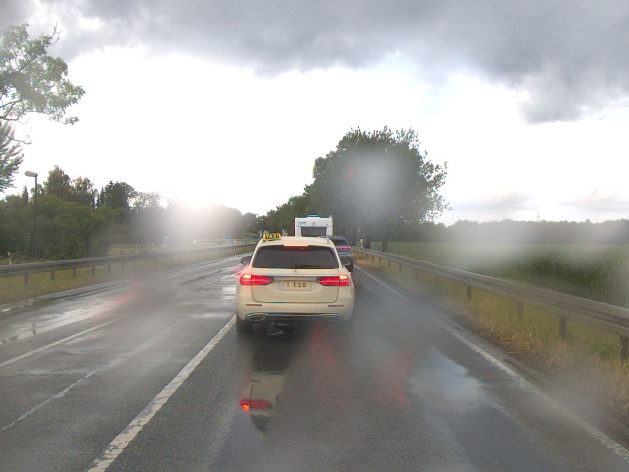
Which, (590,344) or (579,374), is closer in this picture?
(579,374)

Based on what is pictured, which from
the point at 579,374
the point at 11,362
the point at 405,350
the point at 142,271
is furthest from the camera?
the point at 142,271

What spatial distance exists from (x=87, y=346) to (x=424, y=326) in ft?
17.8

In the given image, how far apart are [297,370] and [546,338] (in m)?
3.71

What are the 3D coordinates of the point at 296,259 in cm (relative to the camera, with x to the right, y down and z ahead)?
(-26, 32, 994)

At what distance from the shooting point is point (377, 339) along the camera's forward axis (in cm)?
1007

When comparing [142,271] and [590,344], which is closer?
[590,344]

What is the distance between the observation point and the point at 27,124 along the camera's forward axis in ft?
88.9

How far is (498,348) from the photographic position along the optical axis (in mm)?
9327

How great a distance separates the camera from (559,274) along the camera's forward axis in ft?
103

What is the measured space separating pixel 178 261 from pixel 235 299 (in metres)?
30.6

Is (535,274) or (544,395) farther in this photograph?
(535,274)

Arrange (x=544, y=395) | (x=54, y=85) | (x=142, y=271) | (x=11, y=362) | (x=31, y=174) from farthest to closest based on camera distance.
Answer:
(x=31, y=174)
(x=142, y=271)
(x=54, y=85)
(x=11, y=362)
(x=544, y=395)

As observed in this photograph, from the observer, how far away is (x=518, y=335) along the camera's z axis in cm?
1004

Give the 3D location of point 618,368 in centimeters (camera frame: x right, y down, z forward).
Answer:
(319, 132, 718)

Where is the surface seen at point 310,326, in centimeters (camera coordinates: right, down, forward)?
(-6, 123, 988)

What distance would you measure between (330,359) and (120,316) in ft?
18.9

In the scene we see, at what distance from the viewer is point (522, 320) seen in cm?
1106

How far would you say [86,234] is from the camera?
197 ft

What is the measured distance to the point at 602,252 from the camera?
30085mm

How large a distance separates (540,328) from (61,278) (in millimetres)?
19183

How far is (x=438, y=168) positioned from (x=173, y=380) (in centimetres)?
5533

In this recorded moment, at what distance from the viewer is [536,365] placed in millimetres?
8151
